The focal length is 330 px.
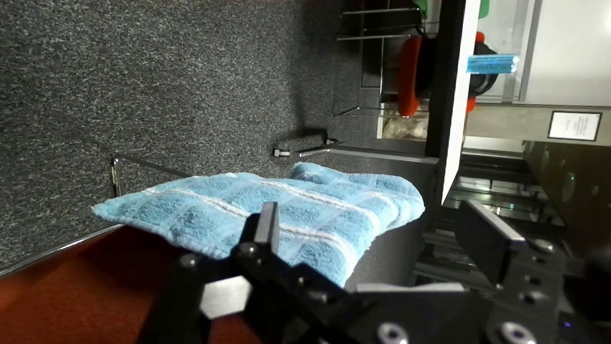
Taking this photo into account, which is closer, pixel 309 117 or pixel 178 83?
pixel 178 83

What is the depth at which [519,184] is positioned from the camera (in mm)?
6338

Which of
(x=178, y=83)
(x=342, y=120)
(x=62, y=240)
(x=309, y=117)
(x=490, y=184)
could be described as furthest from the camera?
(x=490, y=184)

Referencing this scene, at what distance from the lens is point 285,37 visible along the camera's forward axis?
1.454 metres

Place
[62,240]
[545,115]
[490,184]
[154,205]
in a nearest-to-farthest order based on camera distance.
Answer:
[154,205]
[62,240]
[545,115]
[490,184]

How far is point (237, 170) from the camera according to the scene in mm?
1276

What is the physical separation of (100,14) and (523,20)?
3.260 m

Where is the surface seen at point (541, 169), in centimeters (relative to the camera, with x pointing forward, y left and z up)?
(623.0, -458.9, 3.3)

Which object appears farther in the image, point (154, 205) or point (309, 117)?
point (309, 117)

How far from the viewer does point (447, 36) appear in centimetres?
123.3

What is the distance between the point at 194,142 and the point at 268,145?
1.380 ft

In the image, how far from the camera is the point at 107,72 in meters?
0.799

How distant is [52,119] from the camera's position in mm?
711

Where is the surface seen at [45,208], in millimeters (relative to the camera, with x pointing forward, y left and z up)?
(721, 563, -81)

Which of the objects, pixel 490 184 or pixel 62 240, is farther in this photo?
pixel 490 184

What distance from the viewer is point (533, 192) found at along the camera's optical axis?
6.251m

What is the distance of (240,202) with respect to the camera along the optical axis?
0.927ft

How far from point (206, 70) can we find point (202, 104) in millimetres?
111

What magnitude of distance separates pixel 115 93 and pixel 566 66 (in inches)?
128.26

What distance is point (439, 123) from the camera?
1.301 meters

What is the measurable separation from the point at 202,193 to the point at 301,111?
1.405 metres

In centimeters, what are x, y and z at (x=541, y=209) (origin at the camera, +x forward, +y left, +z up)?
(621.4, -457.7, -71.1)

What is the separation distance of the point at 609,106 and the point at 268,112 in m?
2.823
